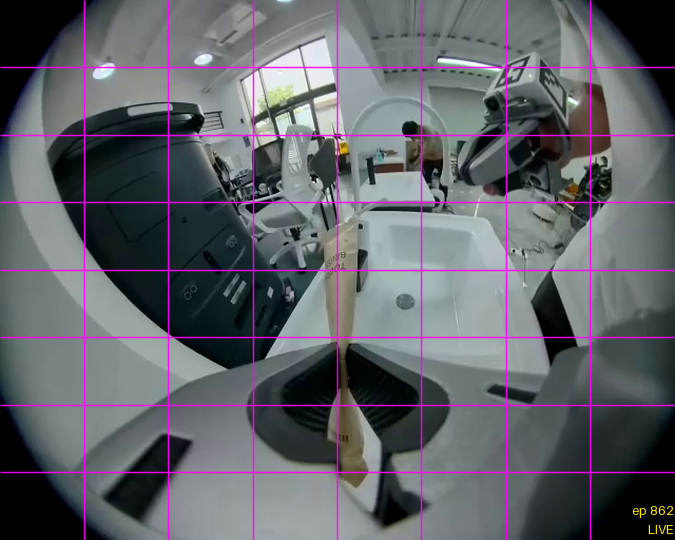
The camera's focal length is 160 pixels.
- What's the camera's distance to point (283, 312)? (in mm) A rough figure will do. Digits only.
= 791
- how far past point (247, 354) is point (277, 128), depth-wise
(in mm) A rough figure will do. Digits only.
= 3550
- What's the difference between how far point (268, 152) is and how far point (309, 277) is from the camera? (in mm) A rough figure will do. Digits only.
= 339
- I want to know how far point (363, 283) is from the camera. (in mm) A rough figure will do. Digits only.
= 343
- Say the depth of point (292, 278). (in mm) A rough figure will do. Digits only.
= 1108
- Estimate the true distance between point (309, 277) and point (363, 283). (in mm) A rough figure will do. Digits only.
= 790
